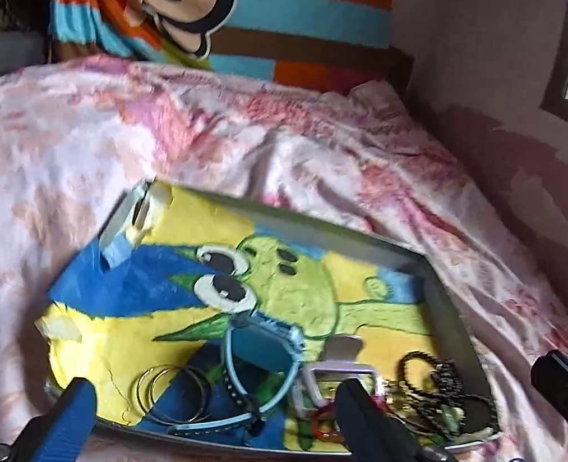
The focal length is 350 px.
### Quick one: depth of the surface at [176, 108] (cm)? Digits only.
75.4

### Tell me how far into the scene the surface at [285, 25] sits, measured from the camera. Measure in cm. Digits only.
135.3

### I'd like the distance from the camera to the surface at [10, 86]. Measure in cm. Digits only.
46.5

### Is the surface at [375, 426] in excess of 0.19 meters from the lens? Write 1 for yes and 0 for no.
0

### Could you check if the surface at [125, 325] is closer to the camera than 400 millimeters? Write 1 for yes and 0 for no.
1

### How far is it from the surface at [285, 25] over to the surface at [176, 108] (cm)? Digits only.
91.3

